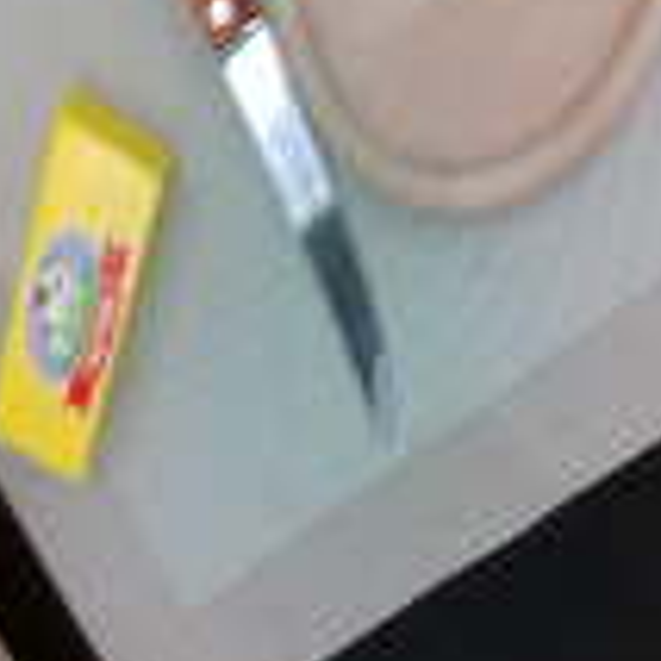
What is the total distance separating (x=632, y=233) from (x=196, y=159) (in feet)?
0.49

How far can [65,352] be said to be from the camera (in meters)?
0.25

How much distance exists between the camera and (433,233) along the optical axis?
0.856 feet

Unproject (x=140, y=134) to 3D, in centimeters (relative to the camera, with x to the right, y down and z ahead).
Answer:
(-6.3, -4.9, 24.9)

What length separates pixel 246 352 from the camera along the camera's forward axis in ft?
0.90

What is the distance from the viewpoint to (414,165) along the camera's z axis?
0.810 ft

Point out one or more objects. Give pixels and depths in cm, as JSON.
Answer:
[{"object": "yellow box", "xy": [77, 289], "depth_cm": 24.6}, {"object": "plate", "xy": [489, 46], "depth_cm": 23.9}, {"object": "knife blade", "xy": [314, 202], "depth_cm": 25.2}]

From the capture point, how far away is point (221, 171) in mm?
258

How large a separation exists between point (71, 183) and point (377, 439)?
127 mm

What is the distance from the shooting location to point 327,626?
305 mm

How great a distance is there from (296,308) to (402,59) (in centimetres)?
7.4

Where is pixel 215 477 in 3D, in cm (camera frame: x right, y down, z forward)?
(-4.4, 4.2, 28.9)

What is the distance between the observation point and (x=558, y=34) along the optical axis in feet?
0.79

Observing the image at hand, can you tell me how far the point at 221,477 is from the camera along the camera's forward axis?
289mm

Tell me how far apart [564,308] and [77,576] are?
201mm
